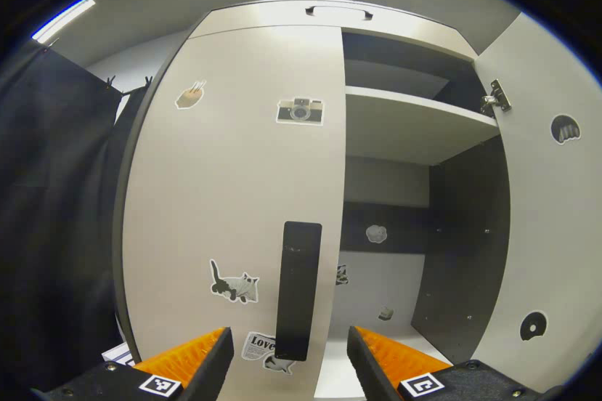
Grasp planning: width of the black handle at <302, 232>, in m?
My estimate is 0.031 m.

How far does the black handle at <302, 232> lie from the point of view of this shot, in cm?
About 19.2 cm.

